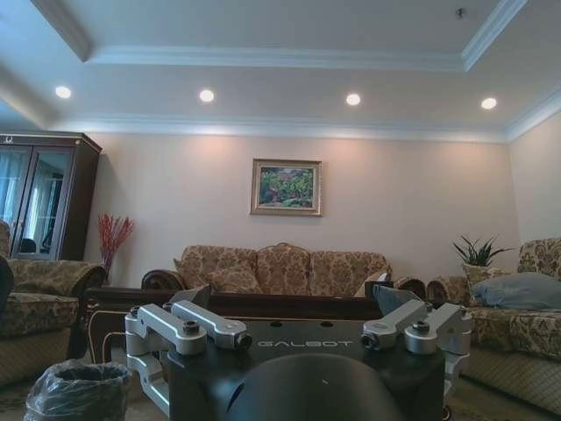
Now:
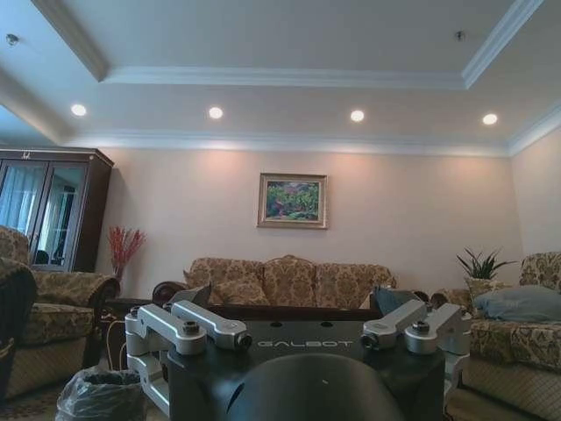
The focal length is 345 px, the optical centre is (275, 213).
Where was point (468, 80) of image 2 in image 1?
[468, 61]
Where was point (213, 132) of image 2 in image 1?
[204, 116]
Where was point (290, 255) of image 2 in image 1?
[284, 243]
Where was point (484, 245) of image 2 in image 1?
[481, 232]
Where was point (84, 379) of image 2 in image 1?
[56, 374]
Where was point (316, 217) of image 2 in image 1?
[310, 204]
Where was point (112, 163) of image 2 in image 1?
[100, 148]
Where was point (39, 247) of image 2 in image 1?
[26, 235]
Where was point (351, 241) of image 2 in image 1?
[346, 229]
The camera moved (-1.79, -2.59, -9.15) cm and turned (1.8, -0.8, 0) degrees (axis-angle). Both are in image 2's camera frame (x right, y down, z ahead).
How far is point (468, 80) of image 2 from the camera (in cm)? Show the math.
Same point in image 1: (468, 61)
Lens distortion: small
Without the rotation = (468, 61) rotated by (-1.8, 0.8, 0) degrees = (472, 73)
Disparity in y = 73 - 80 = -7 px, too small to triangulate
Estimated depth: about 311.7 cm
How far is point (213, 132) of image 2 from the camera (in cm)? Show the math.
Same point in image 1: (204, 116)
Lens distortion: small
Without the rotation = (204, 116) rotated by (-1.8, 0.8, 0) degrees = (210, 128)
Disparity in y = 128 - 132 = -4 px, too small to triangulate
Estimated depth: about 415.7 cm
